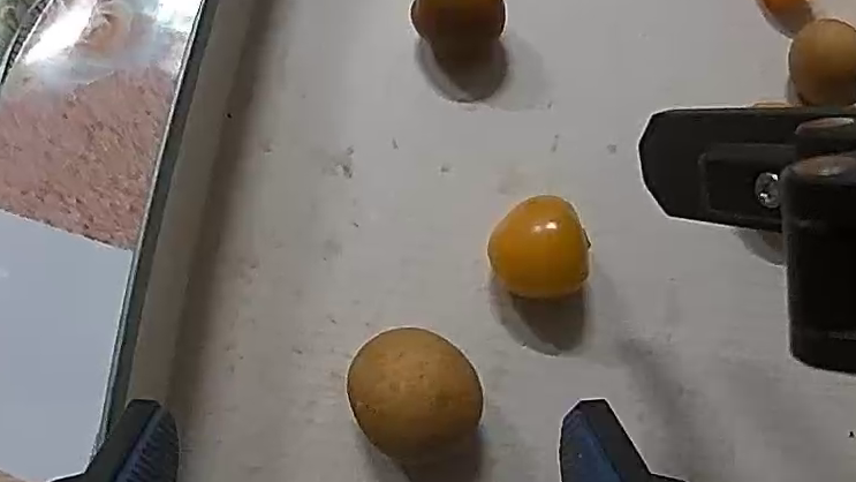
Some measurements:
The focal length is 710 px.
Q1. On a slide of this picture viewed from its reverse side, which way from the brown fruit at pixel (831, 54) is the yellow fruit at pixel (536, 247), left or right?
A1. Right

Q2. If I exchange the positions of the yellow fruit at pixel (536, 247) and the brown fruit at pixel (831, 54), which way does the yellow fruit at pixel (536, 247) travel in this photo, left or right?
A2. Right

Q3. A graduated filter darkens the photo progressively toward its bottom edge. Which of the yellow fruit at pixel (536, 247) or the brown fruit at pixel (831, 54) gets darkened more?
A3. The yellow fruit

